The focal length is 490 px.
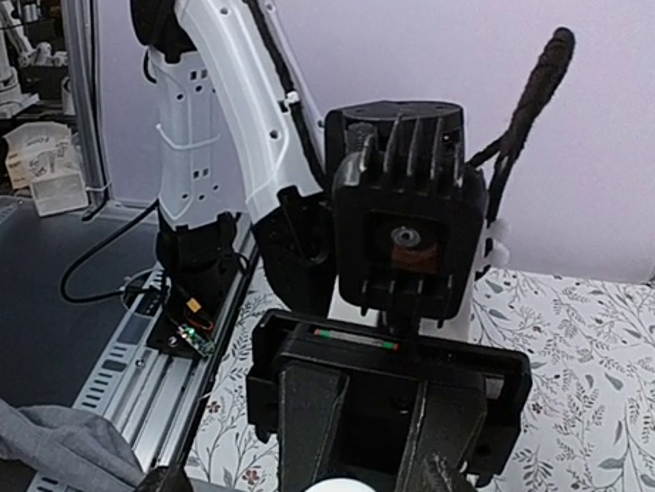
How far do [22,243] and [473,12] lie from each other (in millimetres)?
761

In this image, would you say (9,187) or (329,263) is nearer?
(329,263)

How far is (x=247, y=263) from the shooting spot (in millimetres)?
676

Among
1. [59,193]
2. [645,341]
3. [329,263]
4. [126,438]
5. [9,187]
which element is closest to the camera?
[329,263]

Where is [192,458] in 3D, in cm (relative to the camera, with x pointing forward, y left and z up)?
(43.1, 12.9, -20.8)

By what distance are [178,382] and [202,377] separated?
0.092ft

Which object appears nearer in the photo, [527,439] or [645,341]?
[527,439]

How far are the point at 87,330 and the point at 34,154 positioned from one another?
0.449m

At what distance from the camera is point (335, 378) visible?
14.7cm

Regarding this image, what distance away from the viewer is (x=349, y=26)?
1.995 feet

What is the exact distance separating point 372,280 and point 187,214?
0.382 metres

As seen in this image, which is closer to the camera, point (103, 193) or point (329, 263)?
point (329, 263)

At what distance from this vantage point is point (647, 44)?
0.558 m

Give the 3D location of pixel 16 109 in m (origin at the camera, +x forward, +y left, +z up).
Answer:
(1.103, 0.847, 0.375)

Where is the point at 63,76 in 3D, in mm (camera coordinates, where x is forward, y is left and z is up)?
(1097, 693, 449)

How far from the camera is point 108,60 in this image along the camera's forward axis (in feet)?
2.156

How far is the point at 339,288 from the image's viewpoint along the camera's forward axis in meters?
0.136

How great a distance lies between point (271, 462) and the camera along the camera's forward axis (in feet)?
1.432

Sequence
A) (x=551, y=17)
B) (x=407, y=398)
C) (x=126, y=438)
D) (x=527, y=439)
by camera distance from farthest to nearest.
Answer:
1. (x=551, y=17)
2. (x=527, y=439)
3. (x=126, y=438)
4. (x=407, y=398)

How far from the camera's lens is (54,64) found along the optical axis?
1030 mm

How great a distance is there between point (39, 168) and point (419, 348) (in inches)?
31.32

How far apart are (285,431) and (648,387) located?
60.7 cm

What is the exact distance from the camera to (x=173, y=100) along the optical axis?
39.8cm
